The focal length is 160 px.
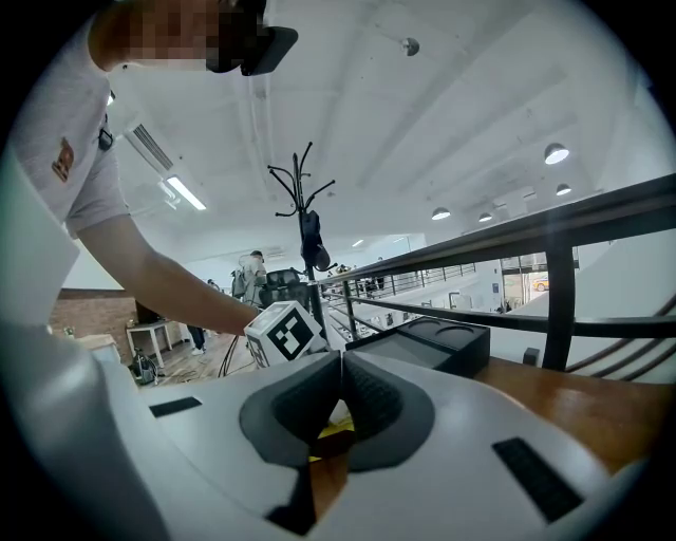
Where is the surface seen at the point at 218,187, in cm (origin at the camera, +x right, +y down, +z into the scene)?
(-290.4, -204.1, 302.7)

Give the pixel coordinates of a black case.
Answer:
(424, 343)

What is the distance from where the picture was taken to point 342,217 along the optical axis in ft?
15.728

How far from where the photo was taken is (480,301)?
17.393 feet

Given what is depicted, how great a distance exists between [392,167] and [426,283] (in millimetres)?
4329

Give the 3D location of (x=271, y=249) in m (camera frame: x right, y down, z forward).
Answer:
(-2.058, -0.688, 4.672)

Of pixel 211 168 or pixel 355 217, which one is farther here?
pixel 355 217

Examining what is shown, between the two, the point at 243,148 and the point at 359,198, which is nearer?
the point at 243,148

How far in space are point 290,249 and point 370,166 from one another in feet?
11.059

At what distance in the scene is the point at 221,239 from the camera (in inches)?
158.37

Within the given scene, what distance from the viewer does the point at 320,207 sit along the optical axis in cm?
448.1

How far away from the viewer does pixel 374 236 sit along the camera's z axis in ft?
17.900

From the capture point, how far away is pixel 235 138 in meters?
2.031

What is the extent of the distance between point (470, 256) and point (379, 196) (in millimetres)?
5394

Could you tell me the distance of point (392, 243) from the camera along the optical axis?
235.20 inches

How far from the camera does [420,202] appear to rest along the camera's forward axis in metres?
5.376

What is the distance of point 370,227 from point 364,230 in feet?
0.727

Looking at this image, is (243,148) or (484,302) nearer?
(243,148)
